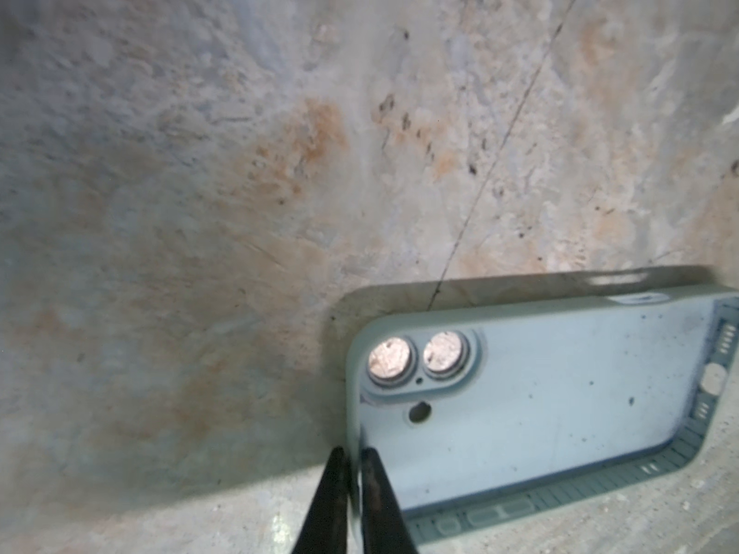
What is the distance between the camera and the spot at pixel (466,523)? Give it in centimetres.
11.3 centimetres.
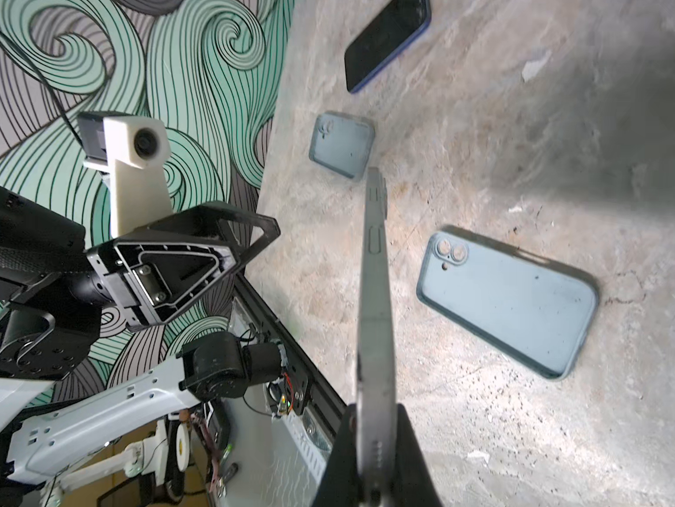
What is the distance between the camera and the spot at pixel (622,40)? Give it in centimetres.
18.4 centimetres.
